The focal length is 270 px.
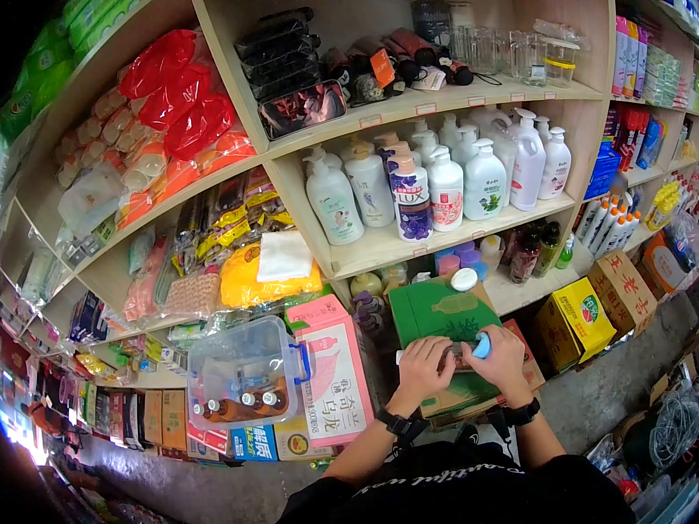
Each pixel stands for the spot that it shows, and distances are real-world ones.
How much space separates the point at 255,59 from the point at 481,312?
2.221 feet

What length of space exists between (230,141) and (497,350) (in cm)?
59.1

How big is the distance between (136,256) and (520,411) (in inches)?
47.38

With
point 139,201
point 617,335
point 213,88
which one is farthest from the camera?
point 617,335

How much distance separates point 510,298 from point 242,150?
97.8 centimetres

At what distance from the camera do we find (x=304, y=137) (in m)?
0.411

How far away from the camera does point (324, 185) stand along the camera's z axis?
61.4 centimetres

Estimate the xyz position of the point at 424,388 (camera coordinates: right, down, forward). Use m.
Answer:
(0.127, 0.227, 0.428)

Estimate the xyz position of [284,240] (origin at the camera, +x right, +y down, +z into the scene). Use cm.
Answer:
(-17.6, -5.8, 71.1)

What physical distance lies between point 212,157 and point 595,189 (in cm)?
105.8

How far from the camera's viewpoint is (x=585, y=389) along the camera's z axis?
1041 millimetres

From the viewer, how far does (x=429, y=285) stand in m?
0.602

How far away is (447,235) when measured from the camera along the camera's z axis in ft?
2.210

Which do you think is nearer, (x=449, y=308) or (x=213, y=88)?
(x=213, y=88)

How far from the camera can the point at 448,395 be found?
459mm

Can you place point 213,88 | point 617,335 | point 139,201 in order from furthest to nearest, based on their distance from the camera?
point 617,335
point 139,201
point 213,88

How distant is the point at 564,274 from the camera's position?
2.794 feet

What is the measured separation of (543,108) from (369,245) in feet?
2.441

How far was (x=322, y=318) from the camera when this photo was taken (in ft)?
2.184

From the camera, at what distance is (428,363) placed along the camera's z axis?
1.406ft

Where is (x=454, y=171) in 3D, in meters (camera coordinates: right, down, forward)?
(0.239, -0.208, 0.562)

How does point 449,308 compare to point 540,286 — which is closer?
point 449,308

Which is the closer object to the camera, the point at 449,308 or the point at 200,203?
the point at 449,308
